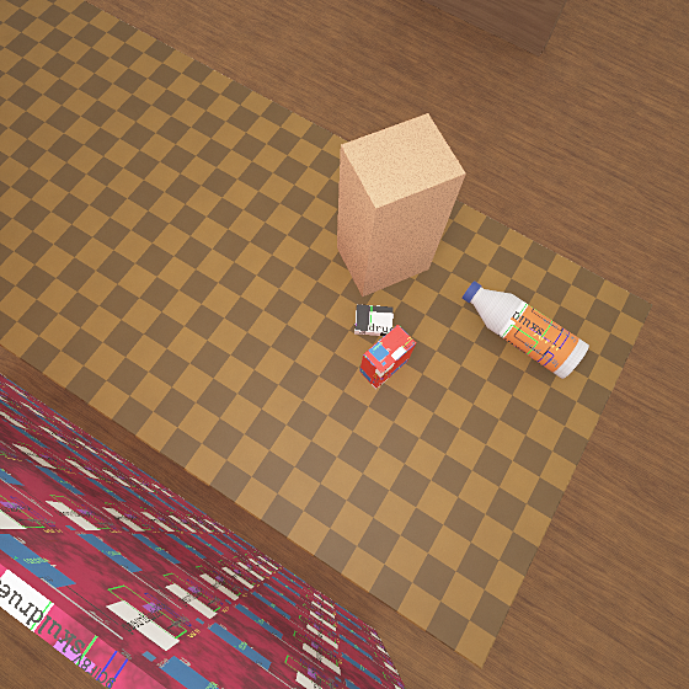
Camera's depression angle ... 71 degrees
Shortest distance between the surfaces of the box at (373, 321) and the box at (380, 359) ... 1cm
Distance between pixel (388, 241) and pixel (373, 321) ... 14cm
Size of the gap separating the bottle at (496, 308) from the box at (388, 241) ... 7cm
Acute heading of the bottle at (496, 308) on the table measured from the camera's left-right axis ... 37 degrees
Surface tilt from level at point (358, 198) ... 90 degrees
